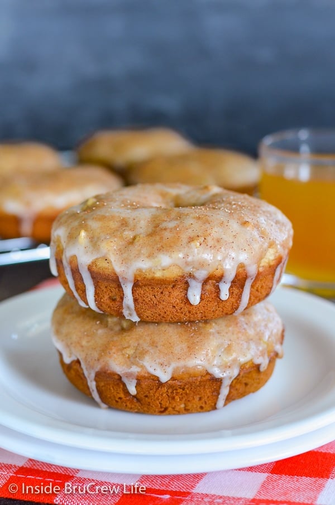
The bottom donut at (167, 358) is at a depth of 34 cm.
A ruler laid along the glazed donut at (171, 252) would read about 8 cm.
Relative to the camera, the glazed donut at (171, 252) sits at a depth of 33 cm.
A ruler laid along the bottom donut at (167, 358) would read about 8 cm.
